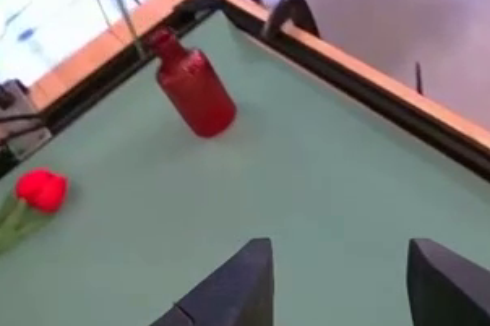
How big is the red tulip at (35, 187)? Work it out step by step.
Physical size ≈ 5.6 cm
Edge pixels: (19, 180), (64, 199)
Size in pixels = √((64 - 19)² + (199 - 180)²) = 49 px
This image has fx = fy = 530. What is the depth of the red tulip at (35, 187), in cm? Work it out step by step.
Depth = focal length · physical size / size in pixels = 530 · 5.6 / 49 = 60.6 cm
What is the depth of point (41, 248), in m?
0.585
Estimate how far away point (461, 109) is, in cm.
163.6
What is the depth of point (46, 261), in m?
0.570
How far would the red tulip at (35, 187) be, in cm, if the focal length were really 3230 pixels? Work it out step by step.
Depth = focal length · physical size / size in pixels = 3230 · 5.6 / 49 = 369.1 cm
